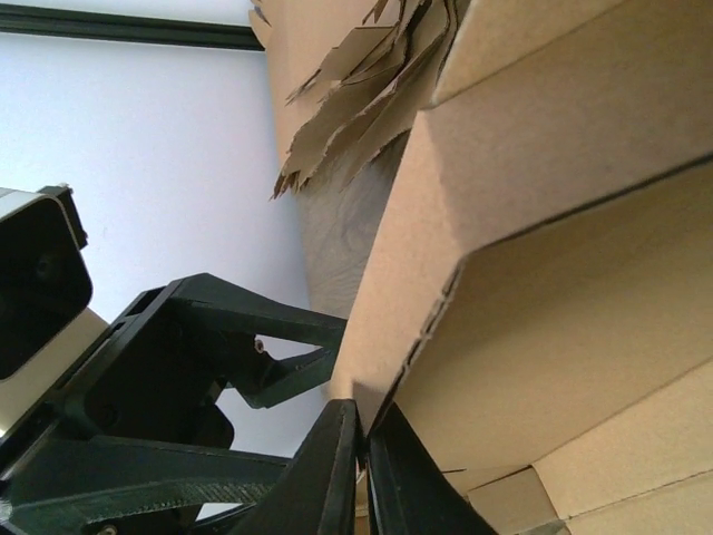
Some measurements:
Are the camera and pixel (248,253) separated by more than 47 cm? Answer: yes
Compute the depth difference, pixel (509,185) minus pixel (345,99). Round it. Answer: -25 cm.
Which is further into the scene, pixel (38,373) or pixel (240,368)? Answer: I think pixel (240,368).
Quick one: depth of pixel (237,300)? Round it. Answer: The camera is 17 cm from pixel (237,300).
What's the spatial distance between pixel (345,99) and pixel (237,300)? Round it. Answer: approx 19 cm
